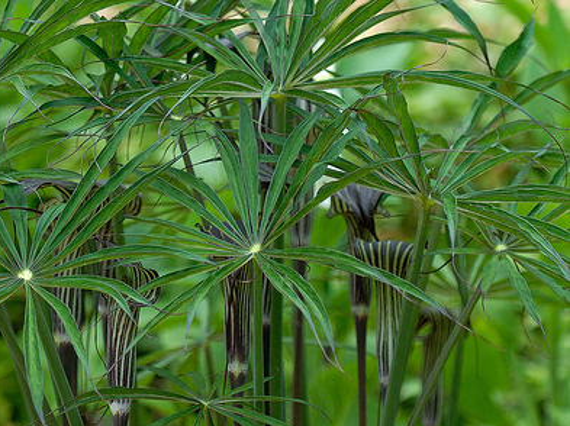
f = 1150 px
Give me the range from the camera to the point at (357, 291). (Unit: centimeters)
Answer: 130.5 cm
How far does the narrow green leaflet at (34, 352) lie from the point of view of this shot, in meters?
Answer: 0.974 m
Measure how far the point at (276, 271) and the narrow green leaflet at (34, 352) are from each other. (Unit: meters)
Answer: 0.219 m
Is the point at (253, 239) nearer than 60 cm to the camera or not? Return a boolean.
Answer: False
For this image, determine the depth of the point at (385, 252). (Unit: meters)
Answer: 1.218 m
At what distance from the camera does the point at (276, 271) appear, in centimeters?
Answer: 100.1 cm
